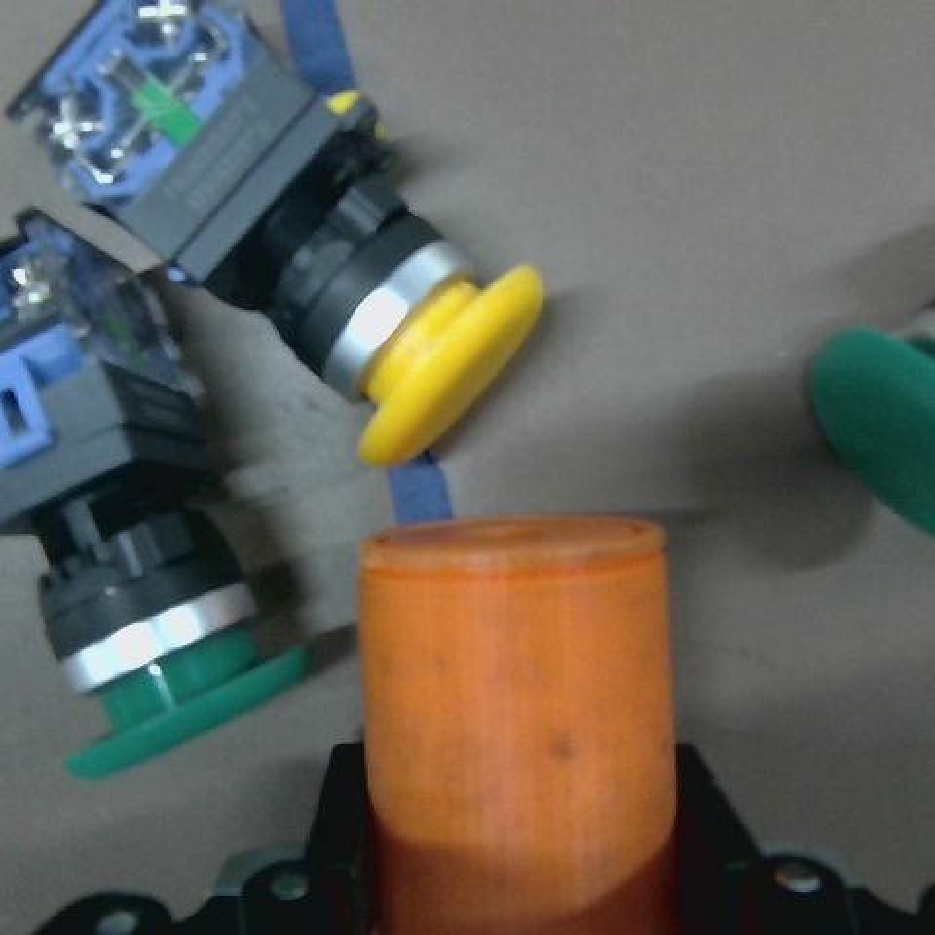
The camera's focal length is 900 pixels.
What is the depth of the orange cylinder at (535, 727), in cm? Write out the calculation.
True size ≈ 4.1 cm
Edges: (367, 735), (672, 722)
Size in the image = sqrt((672 - 367)^2 + (735 - 722)^2) = 305 px
Depth = focal length * true size / size in the image = 900 * 4.1 / 305 = 12.1 cm
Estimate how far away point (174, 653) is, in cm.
12.8
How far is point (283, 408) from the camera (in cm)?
16.3
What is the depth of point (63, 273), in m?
0.133
